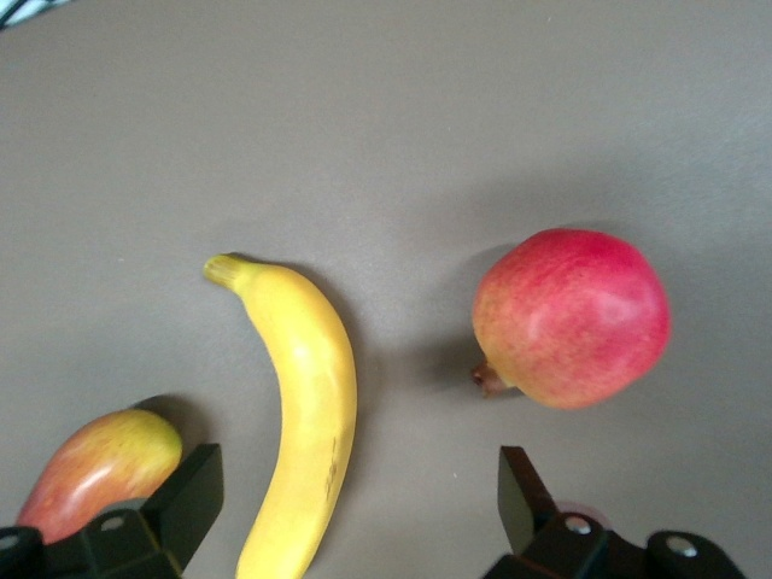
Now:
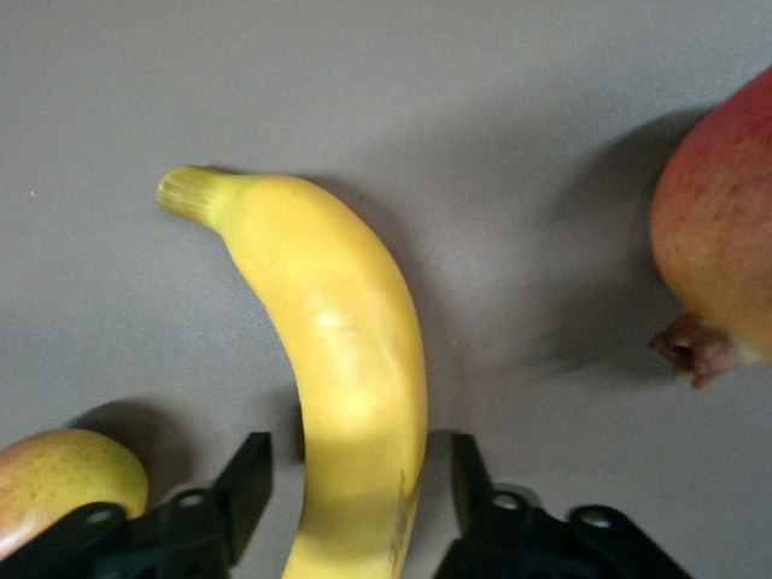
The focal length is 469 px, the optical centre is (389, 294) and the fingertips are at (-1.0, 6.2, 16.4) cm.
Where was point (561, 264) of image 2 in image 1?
[440, 324]
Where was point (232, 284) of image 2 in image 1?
[243, 324]
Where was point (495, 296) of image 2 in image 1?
[401, 341]
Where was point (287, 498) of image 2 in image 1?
[269, 452]
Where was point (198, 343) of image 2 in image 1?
[219, 360]
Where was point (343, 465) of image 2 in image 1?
[302, 433]
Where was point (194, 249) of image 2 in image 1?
[222, 302]
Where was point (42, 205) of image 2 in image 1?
[126, 267]
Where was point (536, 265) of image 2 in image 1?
[426, 324]
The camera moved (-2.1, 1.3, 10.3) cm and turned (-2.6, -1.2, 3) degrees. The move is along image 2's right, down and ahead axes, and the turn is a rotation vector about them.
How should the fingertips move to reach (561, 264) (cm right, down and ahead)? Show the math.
Same point in image 1: (440, 324)
Lens distortion: small
With the camera's turn undone = (440, 324) rotated by (2.6, 1.2, -3) degrees = (451, 300)
Parallax in x = 451 - 561 = -110 px
Pixels from centre = 451 - 389 = 62 px
Depth = (focal length * move right - pixels from centre * move ahead) / parallax = (469 * (-2.1) - 62 * 10.3) / (-110) = (-984.9 - 638.6) / (-110) = -1623.5 / (-110) = 14.8 cm
Right of the camera = (x - centre x) * depth / focal length = (561 - 389) * 14.8 / 469 = 5.4 cm
Down from the camera = (y - centre y) * depth / focal length = (264 - 294) * 14.8 / 469 = -0.9 cm
Offset = (right, down, depth) - fingertips = (5.4, -0.9, 14.8) - (-1.0, 6.2, 16.4) = (6.4, -7.1, -1.6) cm
If I closed now, would that point be between the fingertips? no
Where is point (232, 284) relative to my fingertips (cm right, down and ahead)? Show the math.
Same point in image 1: (243, 324)
Lens distortion: small
With the camera's turn undone = (243, 324) rotated by (2.6, 1.2, -3) degrees = (255, 310)
Parallax in y = 310 - 284 = 26 px
Pixels from centre = 310 - 294 = 16 px
Depth = (focal length * move down - pixels from centre * move ahead) / parallax = (469 * 1.3 - 16 * 10.3) / 26 = (609.7 - 164.8) / 26 = 444.9 / 26 = 17.1 cm
Right of the camera = (x - centre x) * depth / focal length = (232 - 389) * 17.1 / 469 = -5.7 cm
Down from the camera = (y - centre y) * depth / focal length = (284 - 294) * 17.1 / 469 = -0.4 cm
Offset = (right, down, depth) - fingertips = (-5.7, -0.4, 17.1) - (-1.0, 6.2, 16.4) = (-4.7, -6.6, 0.7) cm
If I closed now, would that point be between the fingertips? no
